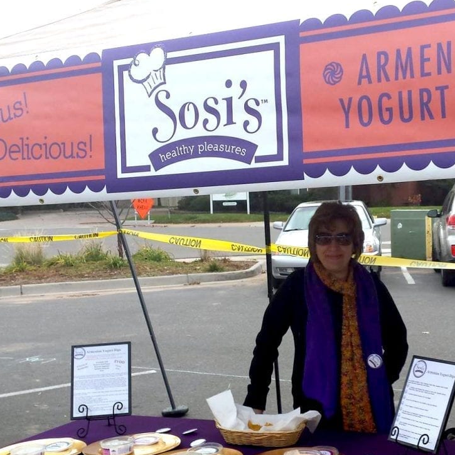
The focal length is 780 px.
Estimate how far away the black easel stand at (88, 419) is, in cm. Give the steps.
Endpoints: (76, 431), (126, 431)
Physical size ≈ 22.1 cm
Size in pixels = 126 - 76 = 50 px
Distance = focal length · physical size / size in pixels = 780 · 22.1 / 50 = 344.8 cm
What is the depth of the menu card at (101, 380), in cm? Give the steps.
Endpoints: (102, 343), (102, 418)
Physical size ≈ 33.6 cm
Size in pixels = 418 - 343 = 75 px
Distance = focal length · physical size / size in pixels = 780 · 33.6 / 75 = 349.4 cm
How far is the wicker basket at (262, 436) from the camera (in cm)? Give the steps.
Endpoints: (218, 430), (306, 427)
Physical size ≈ 35.3 cm
Size in pixels = √((306 - 218)² + (430 - 427)²) = 88 px
Distance = focal length · physical size / size in pixels = 780 · 35.3 / 88 = 312.9 cm
